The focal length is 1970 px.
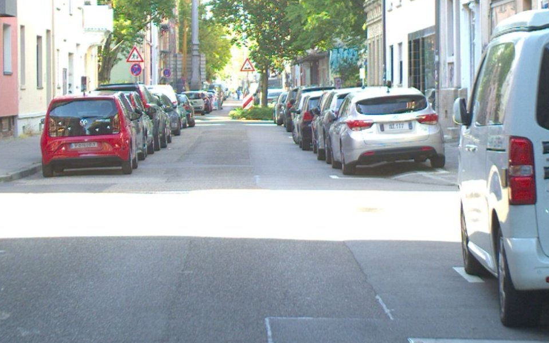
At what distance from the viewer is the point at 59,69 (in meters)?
64.0

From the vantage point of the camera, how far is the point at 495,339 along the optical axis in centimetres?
1168

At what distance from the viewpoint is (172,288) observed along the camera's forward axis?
1439 cm

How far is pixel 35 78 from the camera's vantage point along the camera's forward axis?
56.3 m

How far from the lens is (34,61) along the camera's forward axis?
55.9 m

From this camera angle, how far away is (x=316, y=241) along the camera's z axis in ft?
60.6

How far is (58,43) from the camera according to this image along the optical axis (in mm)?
63832

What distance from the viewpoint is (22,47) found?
55176 millimetres

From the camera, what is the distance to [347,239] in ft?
61.9

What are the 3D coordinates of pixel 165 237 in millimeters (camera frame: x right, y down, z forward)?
(-1048, 631, 18906)

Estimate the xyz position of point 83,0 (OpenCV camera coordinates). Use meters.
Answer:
(-7.08, -6.31, 72.64)
